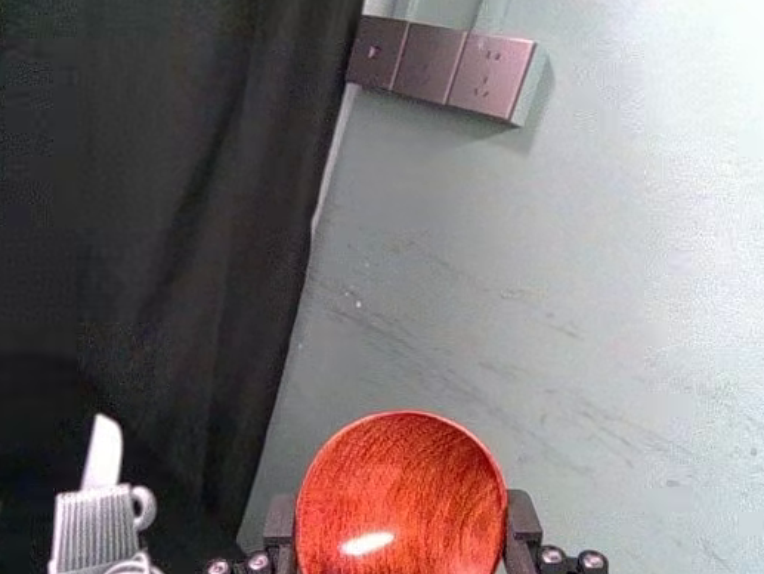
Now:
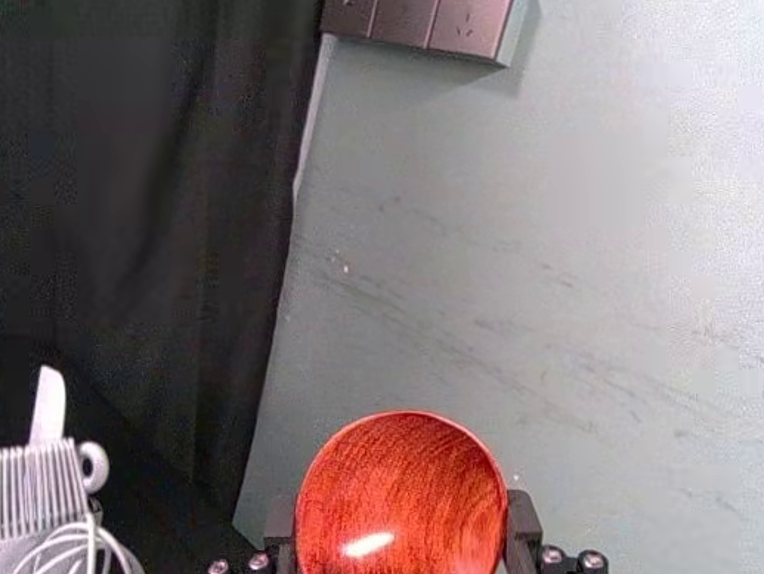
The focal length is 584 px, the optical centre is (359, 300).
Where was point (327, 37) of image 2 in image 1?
[351, 86]
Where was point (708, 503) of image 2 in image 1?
[696, 552]
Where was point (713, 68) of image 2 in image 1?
[712, 143]
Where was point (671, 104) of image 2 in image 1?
[673, 173]
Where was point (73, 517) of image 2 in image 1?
[125, 554]
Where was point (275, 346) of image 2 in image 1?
[286, 373]
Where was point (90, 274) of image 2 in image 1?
[115, 298]
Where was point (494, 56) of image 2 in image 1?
[508, 117]
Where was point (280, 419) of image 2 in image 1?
[287, 443]
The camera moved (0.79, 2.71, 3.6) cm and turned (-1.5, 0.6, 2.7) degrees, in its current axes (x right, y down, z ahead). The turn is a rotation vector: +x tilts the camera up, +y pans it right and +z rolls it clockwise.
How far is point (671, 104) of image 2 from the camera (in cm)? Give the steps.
Match in image 1: (673, 173)
Lens distortion: small
Without the rotation = (673, 173) rotated by (1.5, -0.6, -2.7) degrees = (660, 143)
Shift in y = 143 − 104 = 39 px
Pixels from centre = 143 − 300 = -157 px
Depth = (focal length × move down − pixels from centre × move ahead) ÷ shift = (584 × 2.71 − (-157) × 3.6) ÷ 39 = (1582.64 − (-565.2)) ÷ 39 = 2147.84 ÷ 39 = 55.1 cm
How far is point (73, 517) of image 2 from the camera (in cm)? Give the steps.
Match in image 1: (125, 554)
Lens distortion: small
Without the rotation = (125, 554) rotated by (1.5, -0.6, -2.7) degrees = (132, 548)
Shift in x = 132 − 73 = 59 px
Pixels from centre = 132 − 359 = -227 px
Depth = (focal length × move right − pixels from centre × move ahead) ÷ shift = (584 × 0.79 − (-227) × 3.6) ÷ 59 = (461.36 − (-817.2)) ÷ 59 = 1278.56 ÷ 59 = 21.7 cm
